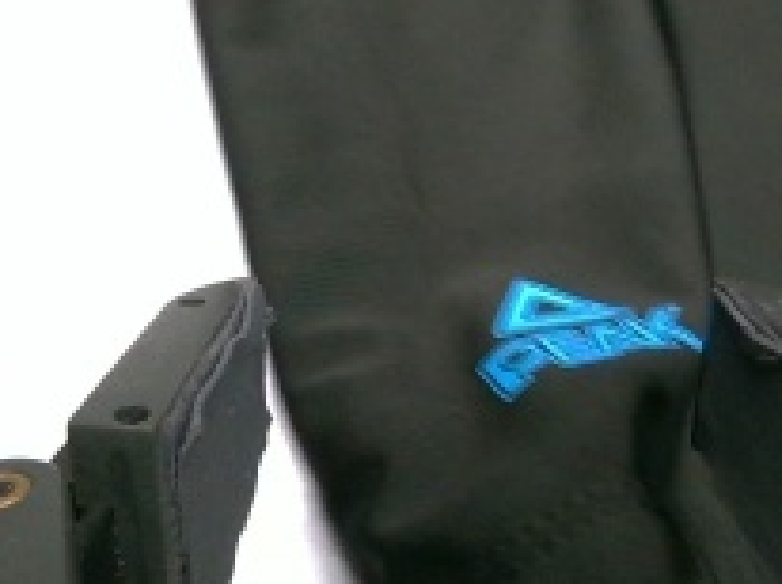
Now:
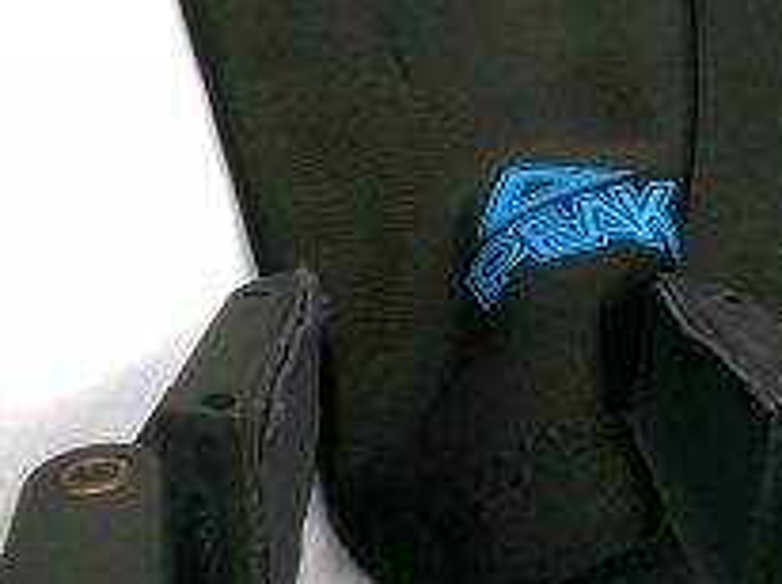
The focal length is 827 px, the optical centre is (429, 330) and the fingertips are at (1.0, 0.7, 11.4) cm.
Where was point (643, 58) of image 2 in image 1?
[640, 185]
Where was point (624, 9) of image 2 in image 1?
[623, 144]
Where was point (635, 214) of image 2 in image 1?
[645, 333]
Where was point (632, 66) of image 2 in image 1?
[630, 192]
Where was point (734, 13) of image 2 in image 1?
[725, 144]
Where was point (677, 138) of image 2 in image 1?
[671, 259]
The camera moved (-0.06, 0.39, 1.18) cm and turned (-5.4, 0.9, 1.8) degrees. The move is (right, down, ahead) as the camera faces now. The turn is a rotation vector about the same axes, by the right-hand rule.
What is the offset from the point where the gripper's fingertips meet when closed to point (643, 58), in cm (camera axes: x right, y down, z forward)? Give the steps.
Same point in image 1: (640, 185)
Lens distortion: small
With the camera's turn undone = (640, 185) rotated by (5.4, -0.9, -1.8) degrees = (625, 97)
Shift in y = 97 - 58 = 39 px
Pixels from centre = 97 - 330 = -233 px
Depth = (focal length * move down - pixels from centre * move ahead) / shift = (827 * 0.39 - (-233) * 1.18) / 39 = (322.53 - (-274.94)) / 39 = 597.47 / 39 = 15.3 cm
Right of the camera = (x - centre x) * depth / focal length = (643 - 429) * 15.3 / 827 = 4.0 cm
Down from the camera = (y - centre y) * depth / focal length = (58 - 330) * 15.3 / 827 = -5.0 cm
Offset = (right, down, depth) - fingertips = (4.0, -5.0, 15.3) - (1.0, 0.7, 11.4) = (3.0, -5.7, 3.9) cm
Between the fingers? no
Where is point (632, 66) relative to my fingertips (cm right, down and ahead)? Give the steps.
Same point in image 1: (630, 192)
Lens distortion: small
With the camera's turn undone = (630, 192) rotated by (5.4, -0.9, -1.8) degrees = (615, 105)
Shift in y = 105 - 66 = 39 px
Pixels from centre = 105 - 330 = -225 px
Depth = (focal length * move down - pixels from centre * move ahead) / shift = (827 * 0.39 - (-225) * 1.18) / 39 = (322.53 - (-265.5)) / 39 = 588.03 / 39 = 15.1 cm
Right of the camera = (x - centre x) * depth / focal length = (632 - 429) * 15.1 / 827 = 3.7 cm
Down from the camera = (y - centre y) * depth / focal length = (66 - 330) * 15.1 / 827 = -4.8 cm
Offset = (right, down, depth) - fingertips = (3.7, -4.8, 15.1) - (1.0, 0.7, 11.4) = (2.7, -5.5, 3.7) cm
Between the fingers? no
